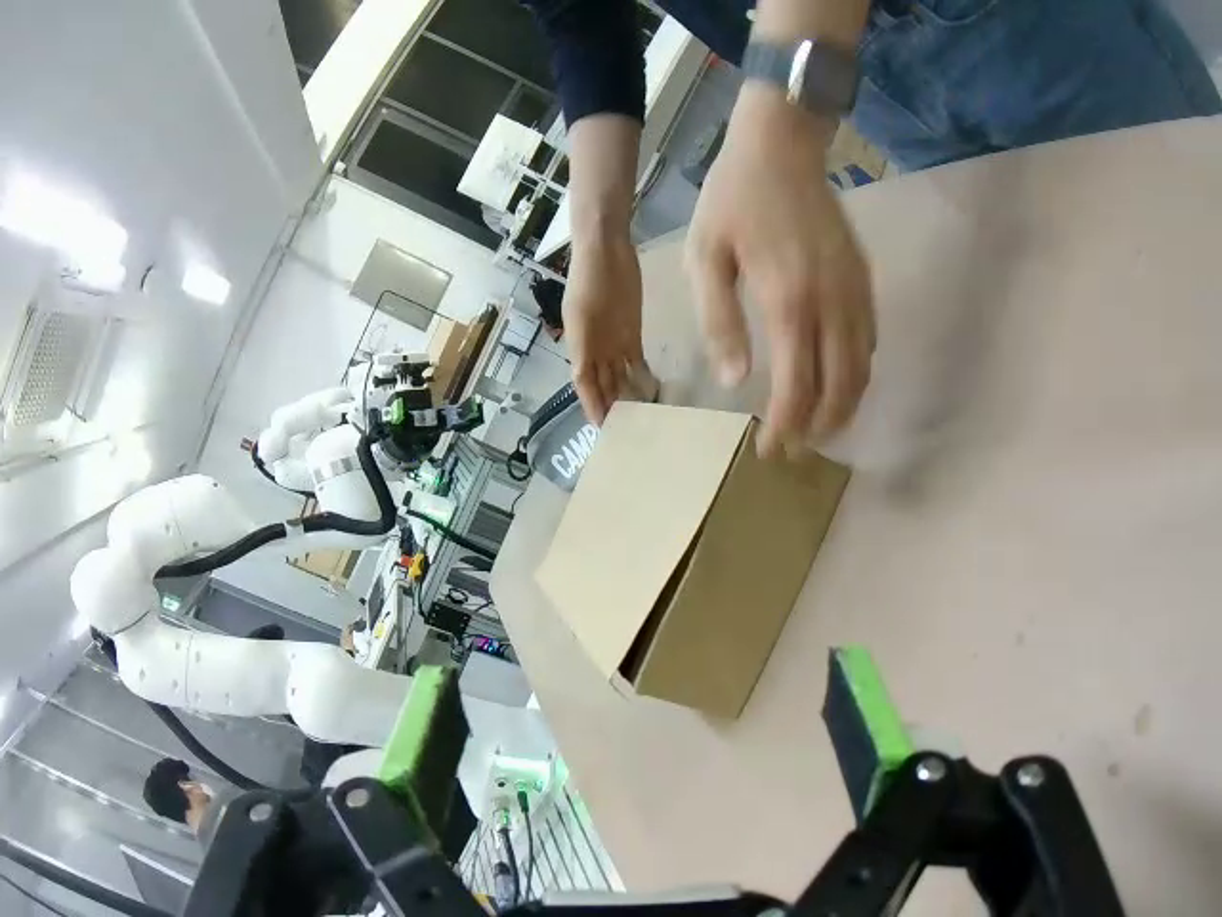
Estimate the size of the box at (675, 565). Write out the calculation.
Physical size ≈ 18.7 cm
Edges: (620, 686), (745, 415)
Apparent size = √((745 - 620)² + (686 - 415)²) = 298 px
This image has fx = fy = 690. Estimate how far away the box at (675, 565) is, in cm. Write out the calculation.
Distance = focal length · physical size / apparent size = 690 · 18.7 / 298 = 43.3 cm
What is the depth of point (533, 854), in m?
0.854
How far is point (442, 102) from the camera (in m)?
5.454
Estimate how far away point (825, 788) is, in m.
0.338
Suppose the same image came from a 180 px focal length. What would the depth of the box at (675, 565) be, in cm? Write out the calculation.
Distance = focal length · physical size / apparent size = 180 · 18.7 / 298 = 11.3 cm
